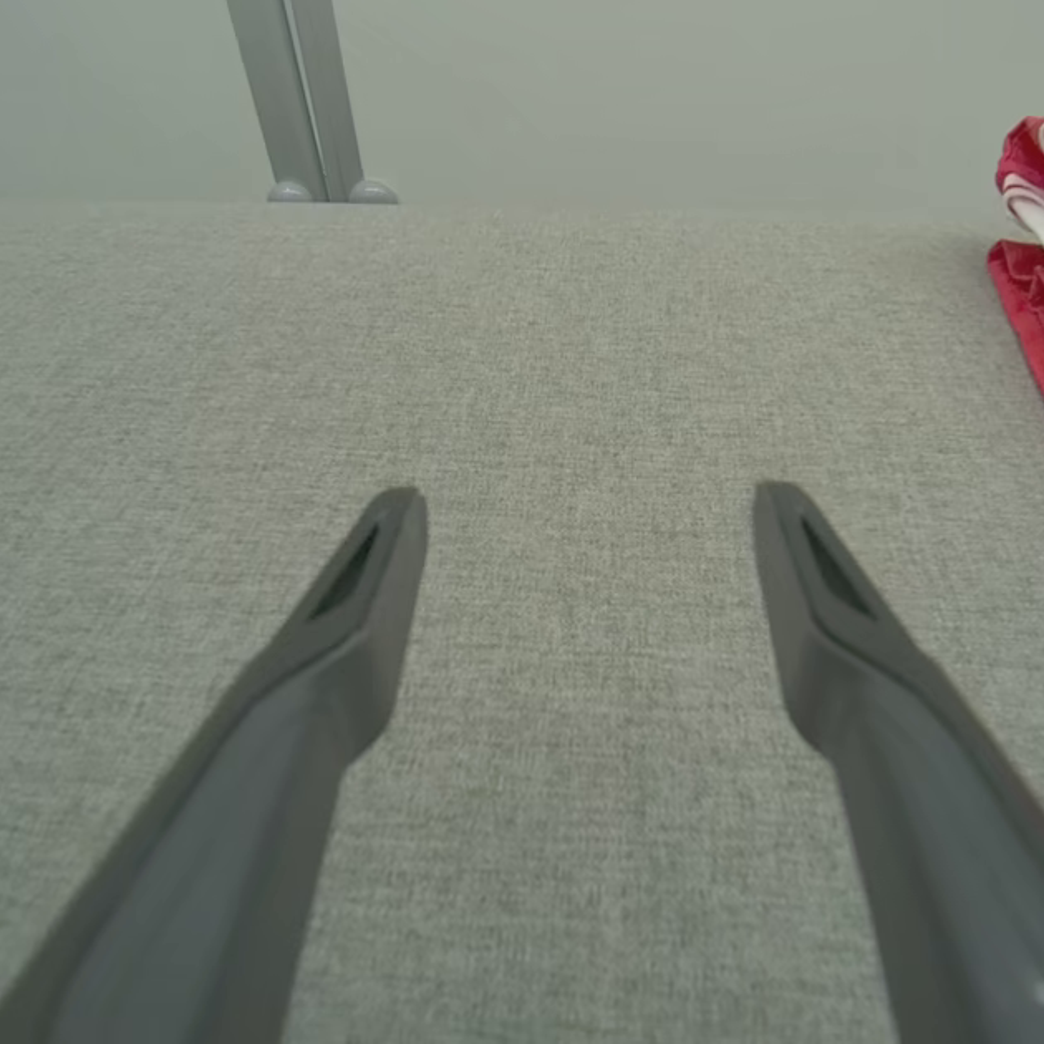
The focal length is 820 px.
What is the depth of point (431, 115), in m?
0.622
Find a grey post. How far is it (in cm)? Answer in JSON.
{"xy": [277, 19], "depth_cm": 58.5}
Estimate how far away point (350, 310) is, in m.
0.258
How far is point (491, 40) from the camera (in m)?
0.583
